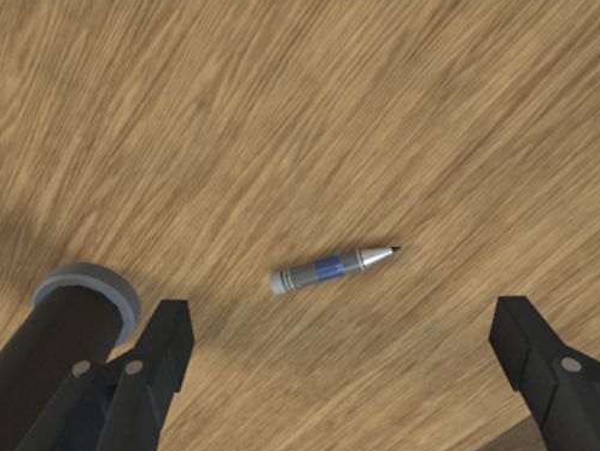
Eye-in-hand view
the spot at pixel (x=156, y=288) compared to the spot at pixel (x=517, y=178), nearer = the spot at pixel (x=517, y=178)
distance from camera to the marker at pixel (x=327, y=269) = 0.361 metres
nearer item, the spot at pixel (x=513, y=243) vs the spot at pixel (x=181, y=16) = the spot at pixel (x=181, y=16)
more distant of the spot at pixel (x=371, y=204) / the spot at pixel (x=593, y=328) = the spot at pixel (x=593, y=328)
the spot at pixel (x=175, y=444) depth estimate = 0.511 metres
